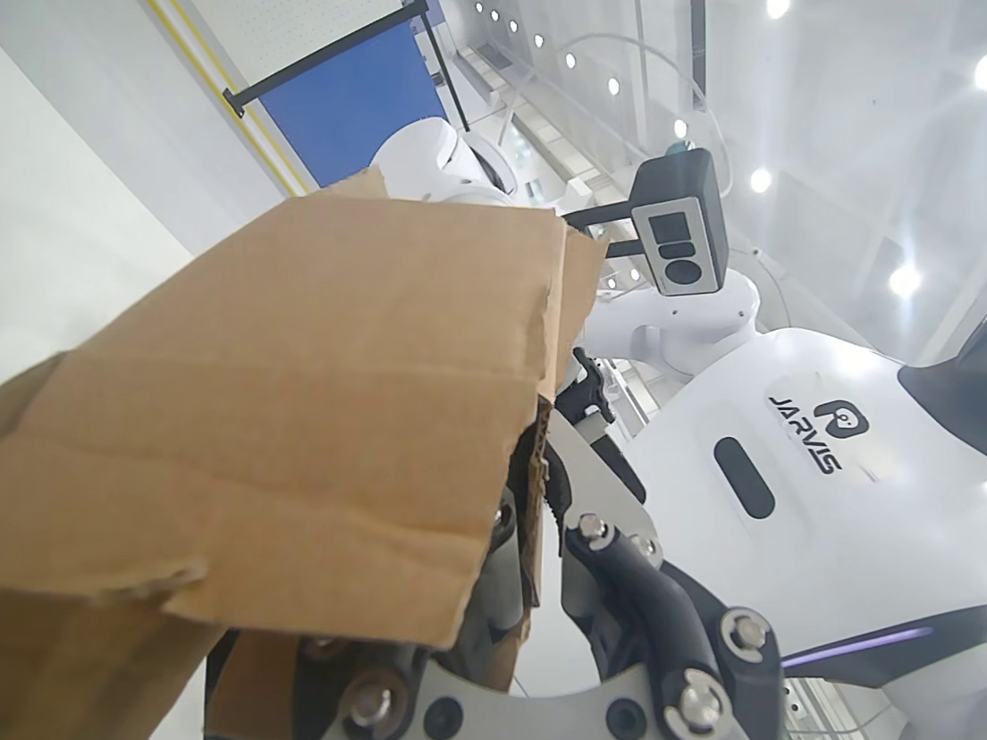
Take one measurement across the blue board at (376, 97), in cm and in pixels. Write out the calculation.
True span ≈ 89.7 cm
Edge pixels: (290, 143), (427, 71)
Span in pixels = √((427 - 290)² + (143 - 71)²) = 155 px
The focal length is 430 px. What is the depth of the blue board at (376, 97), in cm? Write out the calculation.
Depth = focal length × true span / span in pixels = 430 × 89.7 / 155 = 248.8 cm
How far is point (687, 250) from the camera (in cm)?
20.0
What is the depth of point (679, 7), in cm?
403.5
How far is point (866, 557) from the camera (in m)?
0.263
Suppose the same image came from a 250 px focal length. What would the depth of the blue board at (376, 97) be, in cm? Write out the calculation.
Depth = focal length × true span / span in pixels = 250 × 89.7 / 155 = 144.7 cm
